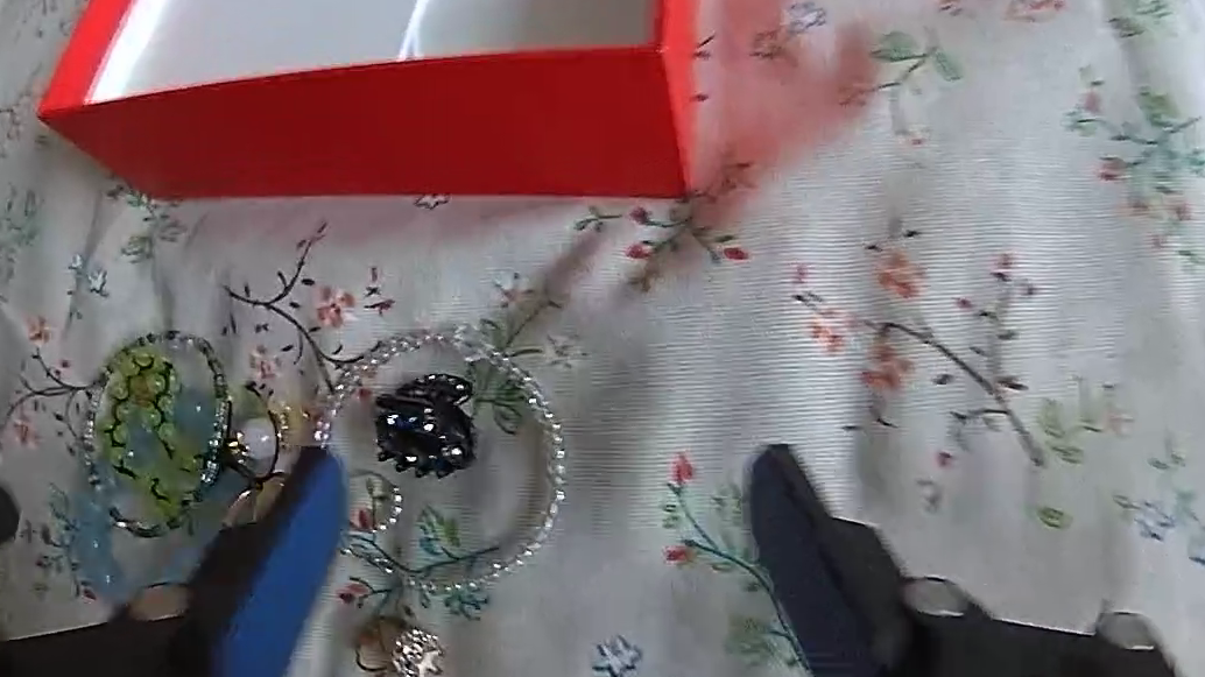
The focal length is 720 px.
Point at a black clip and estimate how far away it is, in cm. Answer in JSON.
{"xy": [424, 417], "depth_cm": 16.6}
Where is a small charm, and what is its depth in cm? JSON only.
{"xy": [400, 650], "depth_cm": 15.0}
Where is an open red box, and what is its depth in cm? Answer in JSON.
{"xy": [387, 136], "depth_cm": 16.0}
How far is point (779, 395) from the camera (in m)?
0.15
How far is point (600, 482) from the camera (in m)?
0.15
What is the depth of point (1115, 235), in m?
0.13
